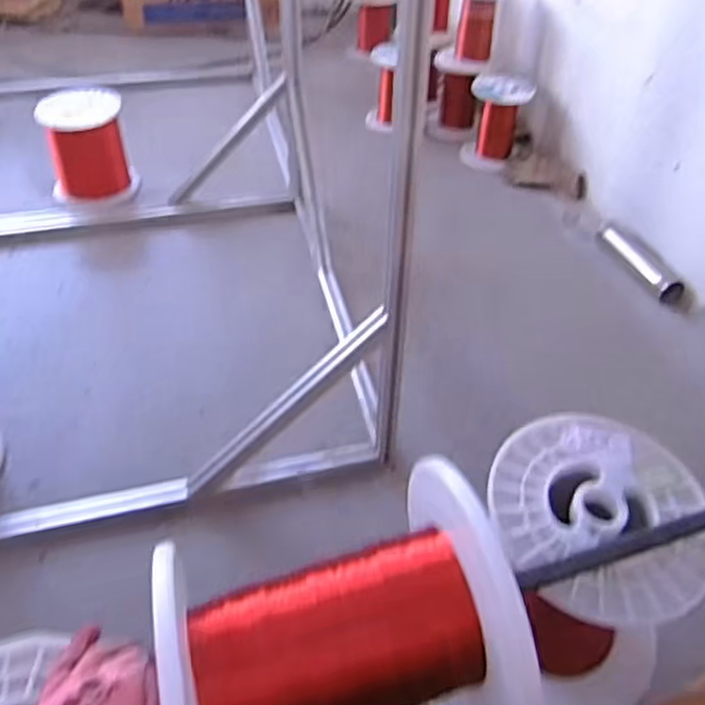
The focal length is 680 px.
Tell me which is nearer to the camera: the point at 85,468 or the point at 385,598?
the point at 385,598

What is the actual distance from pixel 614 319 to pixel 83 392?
1084 mm

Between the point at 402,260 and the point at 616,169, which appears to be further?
the point at 616,169

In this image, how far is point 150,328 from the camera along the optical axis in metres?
1.467

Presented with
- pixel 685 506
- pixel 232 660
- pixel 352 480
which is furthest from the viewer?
pixel 352 480

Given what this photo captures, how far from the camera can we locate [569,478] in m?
0.660

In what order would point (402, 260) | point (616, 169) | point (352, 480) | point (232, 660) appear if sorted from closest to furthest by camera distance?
1. point (232, 660)
2. point (402, 260)
3. point (352, 480)
4. point (616, 169)

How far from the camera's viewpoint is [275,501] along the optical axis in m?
1.152

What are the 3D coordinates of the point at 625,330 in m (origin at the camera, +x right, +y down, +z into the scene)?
(0.577, -0.058, 1.439)

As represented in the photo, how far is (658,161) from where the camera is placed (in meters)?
1.405

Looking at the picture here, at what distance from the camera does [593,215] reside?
163.2cm

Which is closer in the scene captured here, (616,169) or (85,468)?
(85,468)

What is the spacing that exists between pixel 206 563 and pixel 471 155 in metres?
1.258

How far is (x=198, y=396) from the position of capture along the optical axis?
4.477 ft

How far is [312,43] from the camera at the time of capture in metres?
2.359

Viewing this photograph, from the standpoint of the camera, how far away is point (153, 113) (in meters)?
2.572

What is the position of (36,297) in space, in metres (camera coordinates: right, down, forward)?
(-0.675, -0.131, 1.480)

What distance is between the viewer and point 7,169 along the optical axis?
1.843 metres

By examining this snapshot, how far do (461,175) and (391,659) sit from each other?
146.5 centimetres

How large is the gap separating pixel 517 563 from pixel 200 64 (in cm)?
243.3

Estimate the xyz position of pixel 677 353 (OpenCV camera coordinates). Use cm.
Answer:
(65.3, -0.8, 137.4)

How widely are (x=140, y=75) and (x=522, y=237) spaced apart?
1.688m

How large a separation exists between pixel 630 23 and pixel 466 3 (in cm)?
50.3
